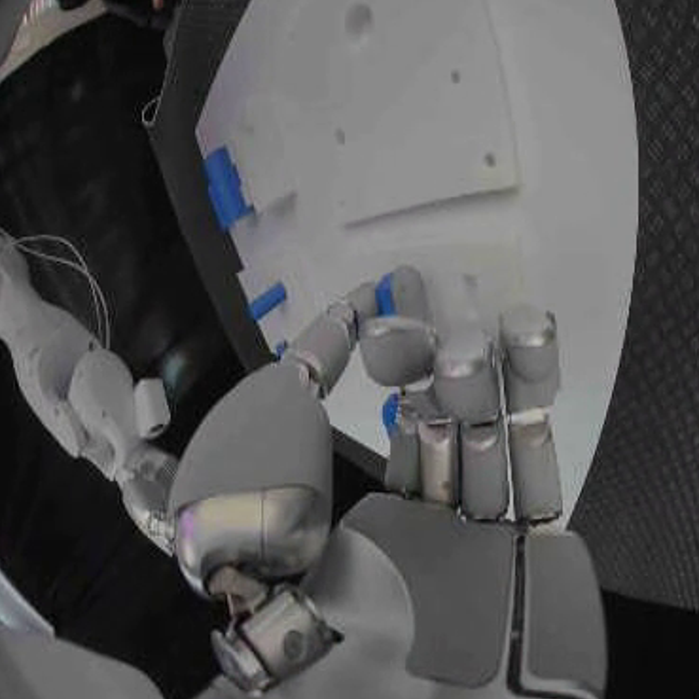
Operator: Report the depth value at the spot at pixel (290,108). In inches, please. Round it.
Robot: 6in
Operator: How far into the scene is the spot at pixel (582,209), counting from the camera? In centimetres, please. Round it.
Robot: 7cm
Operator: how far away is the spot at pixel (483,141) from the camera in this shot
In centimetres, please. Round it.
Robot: 8cm
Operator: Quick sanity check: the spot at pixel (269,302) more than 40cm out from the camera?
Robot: Nope
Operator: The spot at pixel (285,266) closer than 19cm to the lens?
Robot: Nope
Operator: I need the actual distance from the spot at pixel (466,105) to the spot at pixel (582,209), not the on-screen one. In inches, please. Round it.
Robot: 2in
